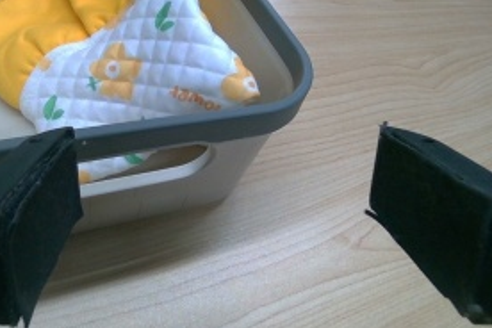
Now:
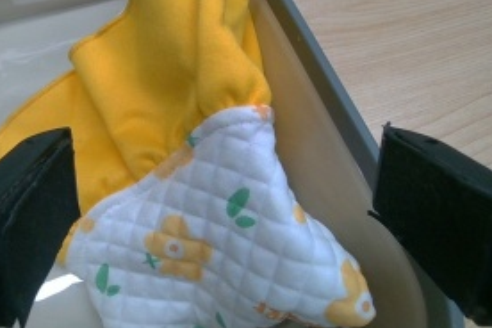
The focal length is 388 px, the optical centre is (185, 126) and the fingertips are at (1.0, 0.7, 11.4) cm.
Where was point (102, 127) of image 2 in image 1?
[69, 7]
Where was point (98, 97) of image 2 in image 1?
out of view
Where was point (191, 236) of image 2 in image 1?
[127, 56]
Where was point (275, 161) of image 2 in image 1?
out of view
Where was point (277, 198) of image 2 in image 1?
[189, 2]
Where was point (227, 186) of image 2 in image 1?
[156, 7]
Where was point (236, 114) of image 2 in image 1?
out of view
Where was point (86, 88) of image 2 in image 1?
out of view
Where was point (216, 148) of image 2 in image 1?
out of view
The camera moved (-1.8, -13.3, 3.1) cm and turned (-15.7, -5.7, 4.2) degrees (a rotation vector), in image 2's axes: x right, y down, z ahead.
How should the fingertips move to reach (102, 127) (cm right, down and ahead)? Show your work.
Same point in image 1: (69, 7)
Lens distortion: small
Corrected for the turn = (69, 7) rotated by (15.7, 5.7, -4.2) degrees = (85, -109)
Disparity in y = -109 - 127 = -236 px
Pixels from centre = -109 - 126 = -235 px
Depth = (focal length * move down - pixels from centre * move ahead) / disparity = (388 * (-13.3) - (-235) * 3.1) / (-236) = (-5160.4 - (-728.5)) / (-236) = -4431.9 / (-236) = 18.8 cm
Right of the camera = (x - centre x) * depth / focal length = (102 - 185) * 18.8 / 388 = -4.0 cm
Down from the camera = (y - centre y) * depth / focal length = (127 - 126) * 18.8 / 388 = 0.0 cm
Offset = (right, down, depth) - fingertips = (-4.0, 0.0, 18.8) - (1.0, 0.7, 11.4) = (-5.0, -0.7, 7.4) cm
Is that point where the fingertips would close? no
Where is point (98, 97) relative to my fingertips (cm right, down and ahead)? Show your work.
Same point in image 1: out of view, so can't triangulate
Depth: about 18.4 cm
Right of the camera = (x - centre x) * depth / focal length = (98 - 185) * 18.4 / 388 = -4.1 cm
Down from the camera = (y - centre y) * depth / focal length = (97 - 126) * 18.4 / 388 = -1.4 cm
Offset = (right, down, depth) - fingertips = (-4.1, -1.4, 18.4) - (1.0, 0.7, 11.4) = (-5.1, -2.1, 7.0) cm
Is that point where the fingertips would close? no
